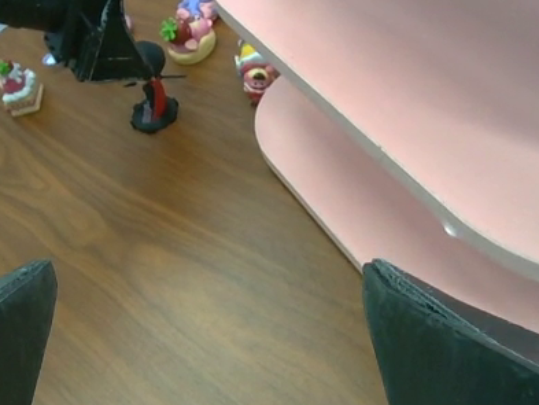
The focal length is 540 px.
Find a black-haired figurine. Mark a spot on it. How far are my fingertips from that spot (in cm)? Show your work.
Where the fingertips would meet: pixel (206, 268), depth: about 14.9 cm
Black-haired figurine: pixel (155, 111), depth: about 59.6 cm
Ahead = object depth - fingertip depth = 59.6 - 14.9 = 44.7 cm
Right of the fingertips: about -6.0 cm
Down from the fingertips: about -11.9 cm
Straight-line distance = sqrt(ahead^2 + right^2 + down^2) = sqrt(44.7^2 + (-6.0)^2 + (-11.9)^2) = 46.6 cm
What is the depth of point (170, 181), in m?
0.557
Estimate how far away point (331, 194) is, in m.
0.463
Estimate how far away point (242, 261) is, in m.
0.480
